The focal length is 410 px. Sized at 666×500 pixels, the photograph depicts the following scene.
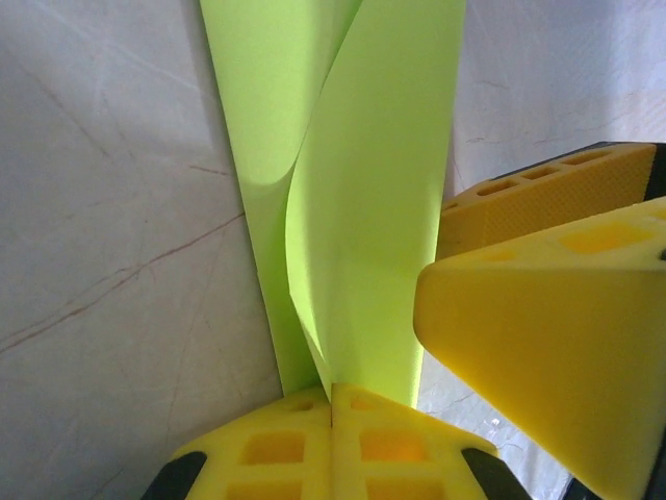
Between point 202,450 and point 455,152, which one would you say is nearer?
point 202,450

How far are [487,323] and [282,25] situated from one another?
60mm

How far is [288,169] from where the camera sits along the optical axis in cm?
7.5

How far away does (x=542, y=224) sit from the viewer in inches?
3.96

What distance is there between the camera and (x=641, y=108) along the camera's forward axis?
0.942ft

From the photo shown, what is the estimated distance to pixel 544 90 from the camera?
0.16 meters

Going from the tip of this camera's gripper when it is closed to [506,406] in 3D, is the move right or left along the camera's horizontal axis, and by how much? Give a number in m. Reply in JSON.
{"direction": "right", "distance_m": 0.027}

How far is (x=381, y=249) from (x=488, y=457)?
4.6cm

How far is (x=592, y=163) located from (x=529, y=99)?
2.45 inches

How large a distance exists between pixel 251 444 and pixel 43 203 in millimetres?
49

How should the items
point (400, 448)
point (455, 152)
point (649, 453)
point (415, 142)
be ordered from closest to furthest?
point (649, 453) < point (400, 448) < point (415, 142) < point (455, 152)

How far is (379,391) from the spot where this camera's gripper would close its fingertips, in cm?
1.3

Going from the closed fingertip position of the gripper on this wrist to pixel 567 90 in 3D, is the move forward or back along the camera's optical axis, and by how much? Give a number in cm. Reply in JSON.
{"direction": "forward", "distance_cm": 8.4}

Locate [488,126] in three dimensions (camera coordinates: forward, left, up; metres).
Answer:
(0.131, -0.052, 0.040)

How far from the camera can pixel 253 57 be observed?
2.65 inches

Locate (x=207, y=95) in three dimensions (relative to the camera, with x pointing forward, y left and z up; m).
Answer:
(0.064, 0.019, 0.025)

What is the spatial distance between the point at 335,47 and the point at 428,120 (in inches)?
1.13

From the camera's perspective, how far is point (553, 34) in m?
0.16

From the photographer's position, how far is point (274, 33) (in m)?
0.07

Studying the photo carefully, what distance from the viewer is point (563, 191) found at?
3.88 inches

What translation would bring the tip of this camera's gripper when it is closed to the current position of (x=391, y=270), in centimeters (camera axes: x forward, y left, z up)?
(0.2, -1.4, 3.1)

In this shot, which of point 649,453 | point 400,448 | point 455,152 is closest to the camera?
point 649,453

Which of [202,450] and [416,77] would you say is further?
[416,77]

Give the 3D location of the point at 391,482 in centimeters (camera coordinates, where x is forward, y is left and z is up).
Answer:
(5.9, -0.9, -3.4)

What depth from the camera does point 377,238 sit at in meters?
0.09

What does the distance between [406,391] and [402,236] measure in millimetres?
40
